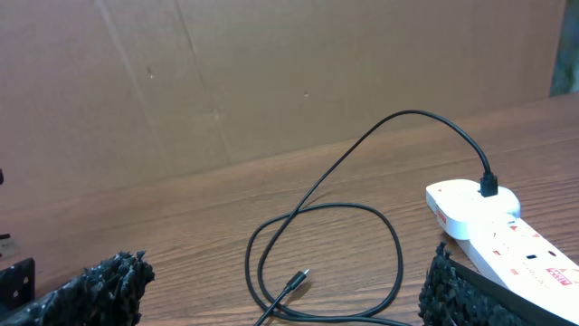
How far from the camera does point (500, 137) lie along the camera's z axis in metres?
0.487

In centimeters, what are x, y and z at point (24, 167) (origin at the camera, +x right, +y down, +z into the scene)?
(-61.1, 1.5, 67.7)

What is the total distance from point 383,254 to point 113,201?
568 millimetres

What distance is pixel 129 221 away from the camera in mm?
534

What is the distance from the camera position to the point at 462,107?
0.592 metres

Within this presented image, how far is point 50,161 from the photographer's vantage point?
668 mm

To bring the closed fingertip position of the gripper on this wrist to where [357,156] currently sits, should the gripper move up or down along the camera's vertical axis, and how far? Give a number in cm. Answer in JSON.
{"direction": "up", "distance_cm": 4.5}

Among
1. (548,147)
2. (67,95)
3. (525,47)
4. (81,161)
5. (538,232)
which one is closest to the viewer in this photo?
(538,232)

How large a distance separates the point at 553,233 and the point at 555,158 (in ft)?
0.542

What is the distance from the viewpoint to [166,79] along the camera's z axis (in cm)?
58.6

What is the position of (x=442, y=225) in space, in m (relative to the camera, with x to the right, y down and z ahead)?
(0.161, 0.065, 0.302)

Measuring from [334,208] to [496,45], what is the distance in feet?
1.460

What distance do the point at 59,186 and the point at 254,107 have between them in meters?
0.515

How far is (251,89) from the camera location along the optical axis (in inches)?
23.23

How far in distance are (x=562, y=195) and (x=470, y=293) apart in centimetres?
38.6

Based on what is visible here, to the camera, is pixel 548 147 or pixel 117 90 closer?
pixel 548 147

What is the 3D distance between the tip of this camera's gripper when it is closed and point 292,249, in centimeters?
28.5

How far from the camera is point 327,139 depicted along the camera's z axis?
2.061ft

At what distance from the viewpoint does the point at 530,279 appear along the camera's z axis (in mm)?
236

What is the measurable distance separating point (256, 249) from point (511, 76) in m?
0.581

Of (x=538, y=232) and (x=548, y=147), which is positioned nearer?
(x=538, y=232)

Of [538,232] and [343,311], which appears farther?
[538,232]

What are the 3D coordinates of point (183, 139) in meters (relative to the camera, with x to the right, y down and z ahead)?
(-0.226, -0.047, 0.639)

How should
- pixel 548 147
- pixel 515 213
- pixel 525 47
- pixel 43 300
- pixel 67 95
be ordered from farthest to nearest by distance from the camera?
1. pixel 67 95
2. pixel 525 47
3. pixel 548 147
4. pixel 515 213
5. pixel 43 300

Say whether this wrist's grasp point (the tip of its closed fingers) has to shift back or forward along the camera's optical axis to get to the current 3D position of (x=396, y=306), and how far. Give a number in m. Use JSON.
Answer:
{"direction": "forward", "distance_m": 0.175}

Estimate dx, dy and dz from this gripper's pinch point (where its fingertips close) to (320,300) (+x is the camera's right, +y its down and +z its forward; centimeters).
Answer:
(3.4, 10.5, 20.0)

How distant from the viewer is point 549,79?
56.4 centimetres
